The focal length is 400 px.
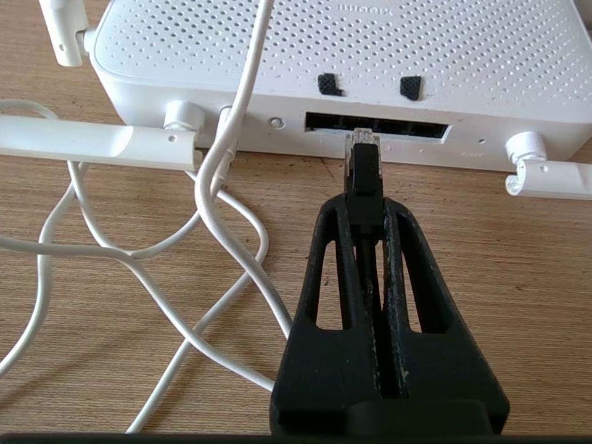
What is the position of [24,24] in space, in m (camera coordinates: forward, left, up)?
(0.208, 0.132, 0.096)

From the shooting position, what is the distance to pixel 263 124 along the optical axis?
15.8 cm

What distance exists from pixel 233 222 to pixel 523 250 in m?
0.114

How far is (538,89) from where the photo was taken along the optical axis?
0.148 meters

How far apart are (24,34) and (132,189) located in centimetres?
11.0

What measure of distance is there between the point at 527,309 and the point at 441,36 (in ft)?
0.369

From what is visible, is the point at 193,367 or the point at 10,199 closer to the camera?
the point at 193,367

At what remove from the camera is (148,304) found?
0.140 metres

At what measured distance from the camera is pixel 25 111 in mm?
179

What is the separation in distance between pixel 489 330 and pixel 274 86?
0.379ft

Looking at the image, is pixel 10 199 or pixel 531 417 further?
pixel 10 199

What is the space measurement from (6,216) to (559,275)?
20.9 centimetres

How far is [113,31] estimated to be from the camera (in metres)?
0.156

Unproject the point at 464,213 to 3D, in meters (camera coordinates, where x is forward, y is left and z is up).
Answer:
(0.158, -0.069, 0.003)

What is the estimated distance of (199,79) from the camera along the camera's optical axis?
0.477 feet

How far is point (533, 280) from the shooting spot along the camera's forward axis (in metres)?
0.144

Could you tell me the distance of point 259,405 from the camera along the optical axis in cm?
12.6

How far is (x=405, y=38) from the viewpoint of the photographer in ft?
0.520

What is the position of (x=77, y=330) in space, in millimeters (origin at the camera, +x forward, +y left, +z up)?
(137, 71, -36)

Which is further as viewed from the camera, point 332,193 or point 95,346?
point 332,193

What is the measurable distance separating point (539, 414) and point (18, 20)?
283 mm
